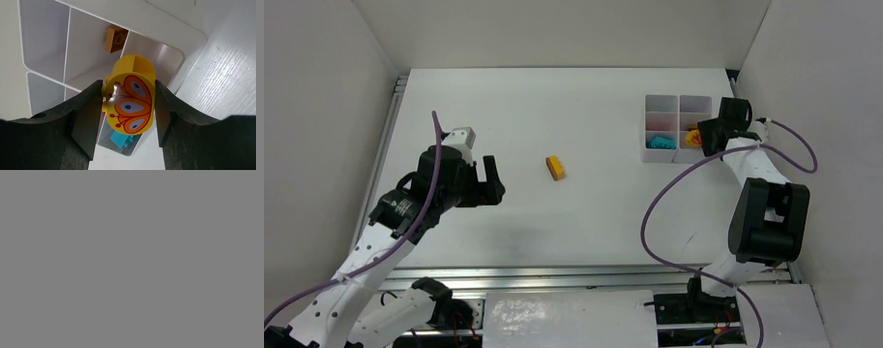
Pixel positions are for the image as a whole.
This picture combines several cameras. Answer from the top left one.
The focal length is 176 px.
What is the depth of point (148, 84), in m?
0.129
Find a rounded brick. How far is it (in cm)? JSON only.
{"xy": [130, 101], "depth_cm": 13.4}
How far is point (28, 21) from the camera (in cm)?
17.5
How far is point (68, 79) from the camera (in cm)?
20.2
